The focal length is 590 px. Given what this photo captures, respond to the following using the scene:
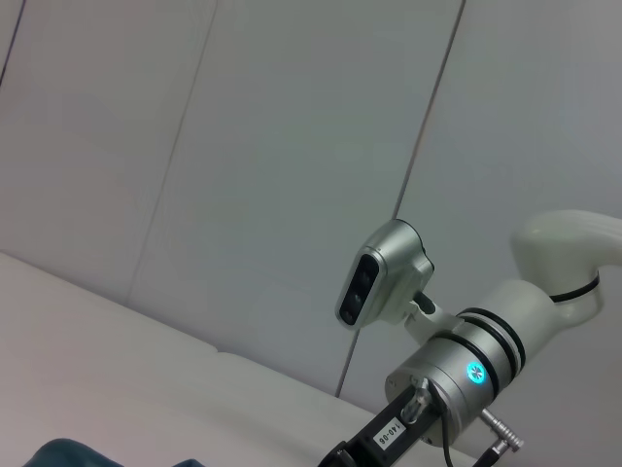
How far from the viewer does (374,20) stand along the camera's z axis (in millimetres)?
887

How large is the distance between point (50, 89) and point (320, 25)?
0.51 m

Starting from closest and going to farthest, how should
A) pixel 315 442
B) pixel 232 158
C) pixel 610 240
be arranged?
pixel 610 240 → pixel 315 442 → pixel 232 158

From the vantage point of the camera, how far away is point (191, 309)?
95.6cm

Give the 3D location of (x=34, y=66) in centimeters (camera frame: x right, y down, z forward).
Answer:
(-49.1, -31.1, 108.8)

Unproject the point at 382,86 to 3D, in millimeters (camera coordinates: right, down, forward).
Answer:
(115, -224, 877)

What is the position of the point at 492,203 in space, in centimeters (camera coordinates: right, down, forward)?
(25.6, -4.6, 81.2)

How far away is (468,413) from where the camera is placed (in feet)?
1.41

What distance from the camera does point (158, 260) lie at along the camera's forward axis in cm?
98.4

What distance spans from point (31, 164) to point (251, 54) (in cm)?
45.5

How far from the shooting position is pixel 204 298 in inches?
37.42

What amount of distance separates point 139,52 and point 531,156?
66.0 cm

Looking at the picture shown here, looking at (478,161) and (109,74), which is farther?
(109,74)

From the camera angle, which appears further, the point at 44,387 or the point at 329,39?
the point at 329,39

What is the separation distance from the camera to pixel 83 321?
2.694 feet

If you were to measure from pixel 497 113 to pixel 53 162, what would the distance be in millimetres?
752

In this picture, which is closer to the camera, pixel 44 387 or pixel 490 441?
pixel 44 387

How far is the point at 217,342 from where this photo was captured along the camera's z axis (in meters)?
0.93

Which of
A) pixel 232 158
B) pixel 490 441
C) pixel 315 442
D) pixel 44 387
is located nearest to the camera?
pixel 44 387

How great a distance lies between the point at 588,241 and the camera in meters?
0.48

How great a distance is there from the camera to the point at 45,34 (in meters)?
1.08

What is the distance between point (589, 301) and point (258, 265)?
527 mm

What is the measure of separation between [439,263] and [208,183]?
390mm
